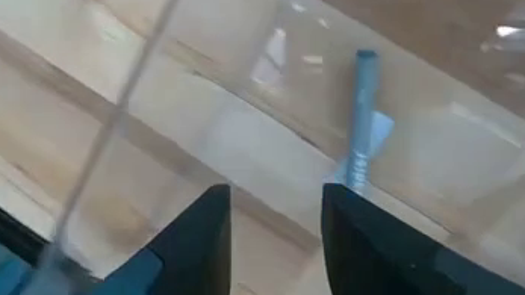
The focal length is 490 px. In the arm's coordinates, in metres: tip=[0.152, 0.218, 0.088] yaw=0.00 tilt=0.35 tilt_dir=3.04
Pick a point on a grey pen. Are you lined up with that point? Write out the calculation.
Grey pen: pixel (368, 59)
Spot straight below the gripper: (345, 94)
Error right in the image ≈ 0.008 m
Error up in the image ≈ 0.014 m
Image right, in the arm's axes = (cos(yaw), sin(yaw)) = (cos(0.00), sin(0.00)) = (1.000, 0.000)
Image up, in the arm's axes = (-sin(yaw), cos(yaw)) = (0.000, 1.000)
Move = error right × image right + error up × image up = 0.008 × (1.000, 0.000) + 0.014 × (0.000, 1.000) = (0.008, 0.014) m
Target = tip + move = (0.152, 0.218) + (0.008, 0.014) = (0.160, 0.232) m
Distance to move = √(0.008² + 0.014²) = 0.016 m
Lined up (within 0.02 m)? 0.016 < 0.02, so yes
